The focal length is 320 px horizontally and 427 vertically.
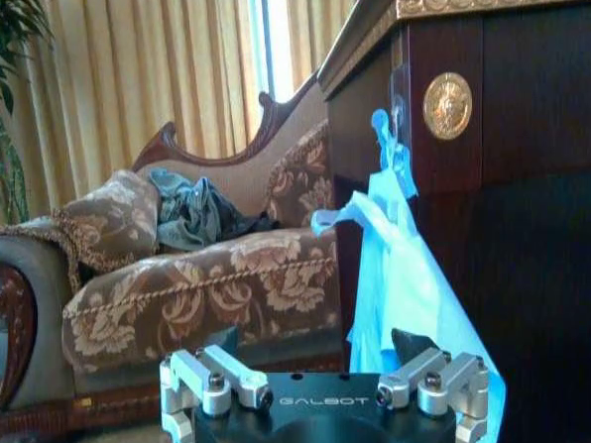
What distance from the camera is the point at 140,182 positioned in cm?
156.9

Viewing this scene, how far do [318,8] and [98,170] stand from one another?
6.272 feet

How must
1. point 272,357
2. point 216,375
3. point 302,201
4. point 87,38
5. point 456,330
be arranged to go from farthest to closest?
1. point 87,38
2. point 302,201
3. point 272,357
4. point 456,330
5. point 216,375

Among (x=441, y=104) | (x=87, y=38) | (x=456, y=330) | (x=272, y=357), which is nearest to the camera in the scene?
(x=456, y=330)

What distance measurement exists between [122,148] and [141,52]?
0.552 m

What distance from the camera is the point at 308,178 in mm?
1641

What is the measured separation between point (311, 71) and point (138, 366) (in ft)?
6.458

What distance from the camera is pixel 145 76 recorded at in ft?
7.844

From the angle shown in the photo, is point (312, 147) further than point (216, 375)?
Yes

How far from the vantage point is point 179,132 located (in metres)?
2.456

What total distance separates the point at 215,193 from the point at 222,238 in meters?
0.171

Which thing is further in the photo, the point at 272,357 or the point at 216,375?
the point at 272,357

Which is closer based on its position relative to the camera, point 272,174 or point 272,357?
point 272,357

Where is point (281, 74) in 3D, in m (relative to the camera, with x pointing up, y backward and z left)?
(0.846, -2.499, 0.109)

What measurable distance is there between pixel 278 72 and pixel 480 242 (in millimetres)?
2367

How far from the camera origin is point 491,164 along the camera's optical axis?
0.996 ft

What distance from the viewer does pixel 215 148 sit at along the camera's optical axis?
248.8 cm

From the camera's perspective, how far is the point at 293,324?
39.99 inches

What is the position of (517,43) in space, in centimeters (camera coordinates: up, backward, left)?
(12.2, -29.4, -20.2)

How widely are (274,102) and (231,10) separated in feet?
2.658

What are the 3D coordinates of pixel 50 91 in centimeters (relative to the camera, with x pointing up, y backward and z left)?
(70.5, -233.9, 177.8)

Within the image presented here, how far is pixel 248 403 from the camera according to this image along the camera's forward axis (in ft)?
0.431

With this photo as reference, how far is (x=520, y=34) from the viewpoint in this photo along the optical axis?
0.293 m
